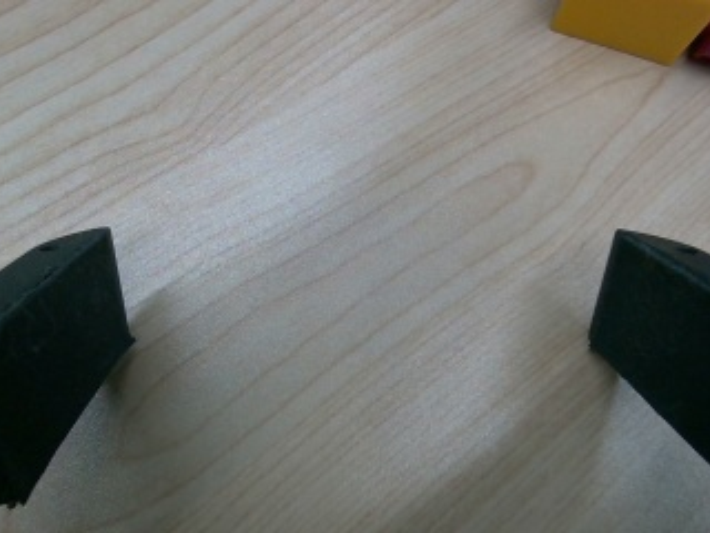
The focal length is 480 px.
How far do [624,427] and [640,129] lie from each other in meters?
0.07

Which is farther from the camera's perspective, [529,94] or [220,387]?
[529,94]

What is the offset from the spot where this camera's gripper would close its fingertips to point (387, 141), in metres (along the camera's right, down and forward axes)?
(0.009, -0.025, 0.005)

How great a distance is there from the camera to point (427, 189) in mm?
109

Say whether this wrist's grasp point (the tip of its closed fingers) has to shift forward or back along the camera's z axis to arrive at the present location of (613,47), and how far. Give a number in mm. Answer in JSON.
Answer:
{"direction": "forward", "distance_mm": 19}

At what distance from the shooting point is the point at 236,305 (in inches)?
3.79

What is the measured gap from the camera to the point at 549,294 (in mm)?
102

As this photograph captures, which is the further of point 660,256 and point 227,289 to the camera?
point 227,289

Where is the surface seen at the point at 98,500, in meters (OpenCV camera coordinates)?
(-0.045, 0.041, 0.082)

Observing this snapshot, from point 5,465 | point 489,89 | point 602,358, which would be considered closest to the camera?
point 5,465

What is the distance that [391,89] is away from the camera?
0.389 feet

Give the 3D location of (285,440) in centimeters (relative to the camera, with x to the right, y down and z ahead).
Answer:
(-1.3, 3.2, 8.7)

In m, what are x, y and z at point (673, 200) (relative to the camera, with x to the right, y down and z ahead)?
(0.072, -0.015, 0.112)

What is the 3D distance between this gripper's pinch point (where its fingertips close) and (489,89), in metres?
0.05

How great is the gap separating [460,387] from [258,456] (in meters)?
0.04

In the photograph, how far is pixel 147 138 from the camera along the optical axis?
0.11m

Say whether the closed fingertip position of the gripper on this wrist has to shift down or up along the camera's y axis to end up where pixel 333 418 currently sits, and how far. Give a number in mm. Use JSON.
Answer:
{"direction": "down", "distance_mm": 33}

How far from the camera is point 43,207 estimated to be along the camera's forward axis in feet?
0.33

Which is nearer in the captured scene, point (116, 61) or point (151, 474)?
point (151, 474)

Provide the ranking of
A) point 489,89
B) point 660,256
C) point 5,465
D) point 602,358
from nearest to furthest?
point 5,465 → point 660,256 → point 602,358 → point 489,89

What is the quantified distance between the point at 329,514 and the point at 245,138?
8.1cm

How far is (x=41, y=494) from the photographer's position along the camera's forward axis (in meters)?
0.08

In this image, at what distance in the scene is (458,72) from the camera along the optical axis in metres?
0.12

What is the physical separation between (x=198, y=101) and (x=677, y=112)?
117 millimetres

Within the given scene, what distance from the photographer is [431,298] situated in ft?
0.33

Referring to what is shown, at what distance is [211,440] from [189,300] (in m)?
0.03

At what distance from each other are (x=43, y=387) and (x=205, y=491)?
0.04 m
